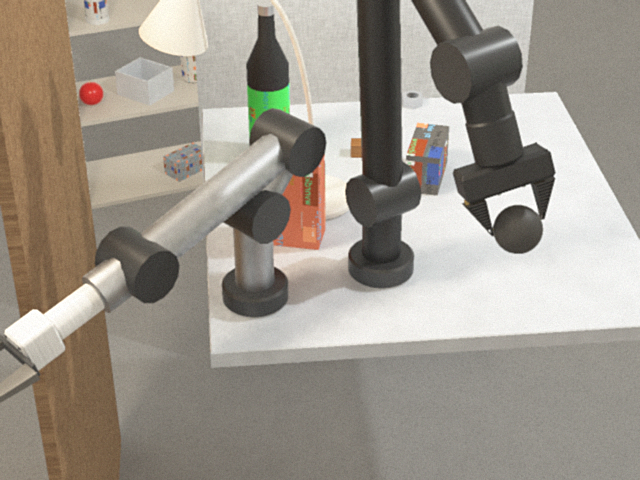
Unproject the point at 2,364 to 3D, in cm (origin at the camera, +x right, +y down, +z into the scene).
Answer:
(-81.5, 32.0, 313.3)

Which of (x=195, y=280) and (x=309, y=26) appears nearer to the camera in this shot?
(x=309, y=26)

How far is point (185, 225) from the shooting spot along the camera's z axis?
5.452ft

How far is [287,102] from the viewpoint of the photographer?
2186 millimetres

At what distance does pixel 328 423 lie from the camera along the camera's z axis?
294.6 cm

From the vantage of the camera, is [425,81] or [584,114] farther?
[584,114]

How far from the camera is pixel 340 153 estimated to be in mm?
2270

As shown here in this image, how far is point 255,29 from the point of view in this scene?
2624 millimetres

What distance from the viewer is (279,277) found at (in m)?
1.884

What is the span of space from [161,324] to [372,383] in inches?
23.90

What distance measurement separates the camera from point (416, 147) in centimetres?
213.4

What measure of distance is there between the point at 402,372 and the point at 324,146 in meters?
1.399

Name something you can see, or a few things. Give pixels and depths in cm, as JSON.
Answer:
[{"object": "ball", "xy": [518, 229], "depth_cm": 160.1}]

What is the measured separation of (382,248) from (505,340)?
0.779 feet

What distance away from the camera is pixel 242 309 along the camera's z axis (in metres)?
1.849

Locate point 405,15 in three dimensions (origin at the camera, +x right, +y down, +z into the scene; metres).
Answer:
(0.185, -0.486, 2.639)

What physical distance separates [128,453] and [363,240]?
46.84 inches

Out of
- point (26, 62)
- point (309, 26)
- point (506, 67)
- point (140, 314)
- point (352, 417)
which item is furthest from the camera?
point (140, 314)
